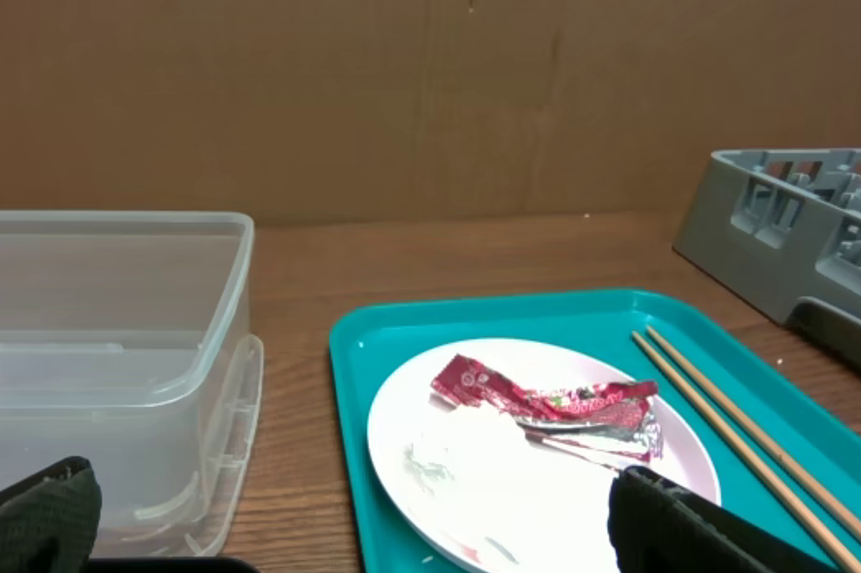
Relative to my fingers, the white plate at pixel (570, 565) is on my right.
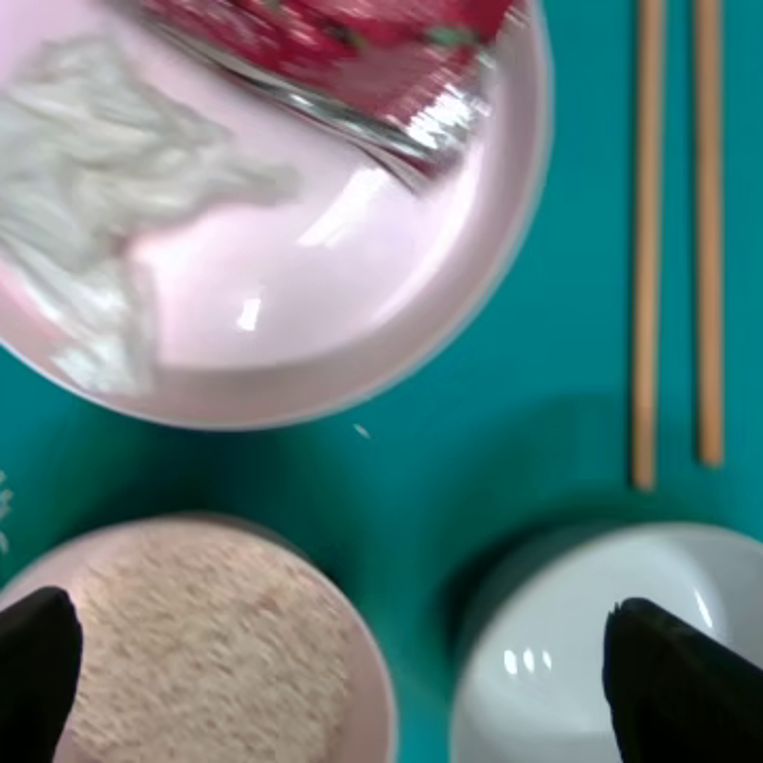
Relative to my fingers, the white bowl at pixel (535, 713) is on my right.
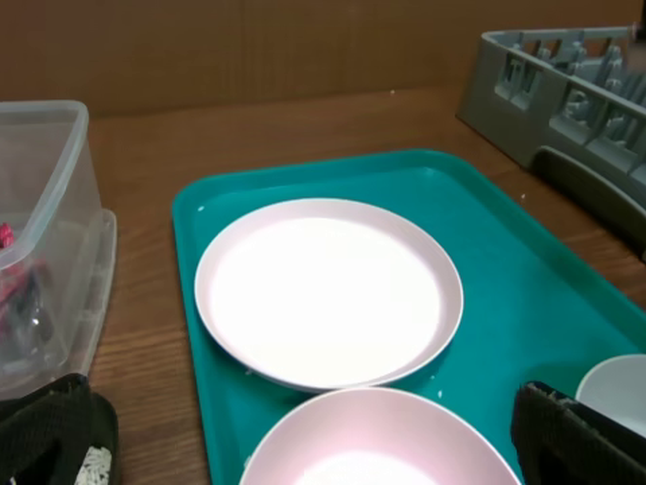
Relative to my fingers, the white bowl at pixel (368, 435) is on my right.
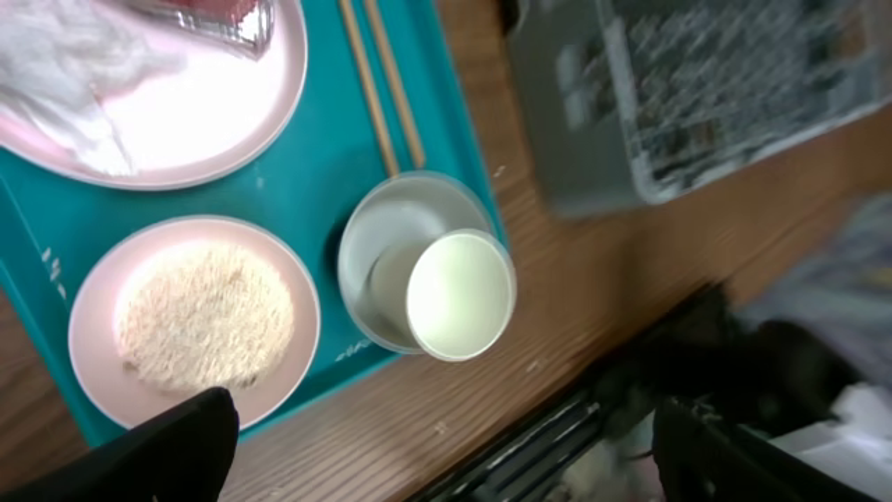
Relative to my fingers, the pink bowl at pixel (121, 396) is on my left.
